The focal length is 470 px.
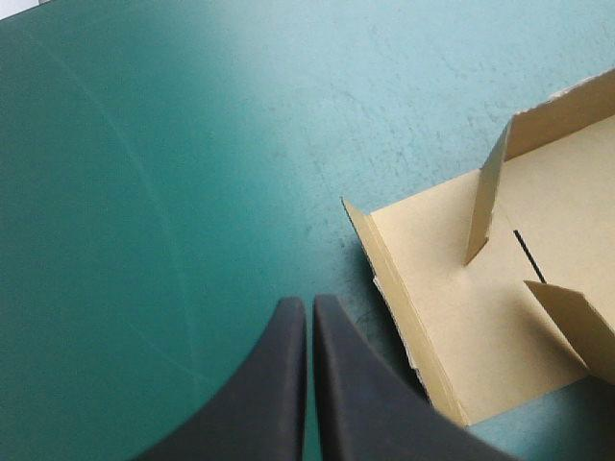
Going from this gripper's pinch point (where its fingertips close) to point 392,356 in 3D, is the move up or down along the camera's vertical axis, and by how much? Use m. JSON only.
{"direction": "down", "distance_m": 0.088}

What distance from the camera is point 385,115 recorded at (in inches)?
17.58

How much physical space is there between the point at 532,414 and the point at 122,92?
0.461 meters

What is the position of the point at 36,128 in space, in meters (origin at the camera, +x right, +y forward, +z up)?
(-0.265, 0.479, 0.079)

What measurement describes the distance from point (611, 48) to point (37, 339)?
0.576 meters

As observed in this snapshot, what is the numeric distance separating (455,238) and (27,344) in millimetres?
375

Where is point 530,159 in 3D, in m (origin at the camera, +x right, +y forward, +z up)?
(0.198, 0.416, 0.041)

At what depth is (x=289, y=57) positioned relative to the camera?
18.82 inches

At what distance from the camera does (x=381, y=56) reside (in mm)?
468

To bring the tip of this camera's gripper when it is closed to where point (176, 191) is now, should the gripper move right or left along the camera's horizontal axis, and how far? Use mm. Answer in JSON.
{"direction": "left", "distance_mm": 119}

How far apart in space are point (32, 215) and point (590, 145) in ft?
1.657

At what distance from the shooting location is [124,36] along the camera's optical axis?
504 mm

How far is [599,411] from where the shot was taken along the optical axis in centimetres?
35.2

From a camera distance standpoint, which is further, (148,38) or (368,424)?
(148,38)

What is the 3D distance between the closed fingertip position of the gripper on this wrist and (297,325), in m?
0.022

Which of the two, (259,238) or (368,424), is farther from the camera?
(259,238)

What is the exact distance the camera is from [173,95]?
1.562 feet

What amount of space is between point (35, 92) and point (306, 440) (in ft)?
1.393

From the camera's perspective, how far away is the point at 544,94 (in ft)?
1.437

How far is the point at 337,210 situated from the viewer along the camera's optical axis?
1.381 ft

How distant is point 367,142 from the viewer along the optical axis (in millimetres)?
439

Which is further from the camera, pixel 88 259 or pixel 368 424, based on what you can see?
pixel 88 259

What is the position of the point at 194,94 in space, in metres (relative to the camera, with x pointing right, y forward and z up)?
(-0.108, 0.474, 0.112)

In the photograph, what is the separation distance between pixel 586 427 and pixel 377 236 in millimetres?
205

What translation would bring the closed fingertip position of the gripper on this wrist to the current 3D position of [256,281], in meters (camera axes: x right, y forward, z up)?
(-0.042, 0.287, -0.033)
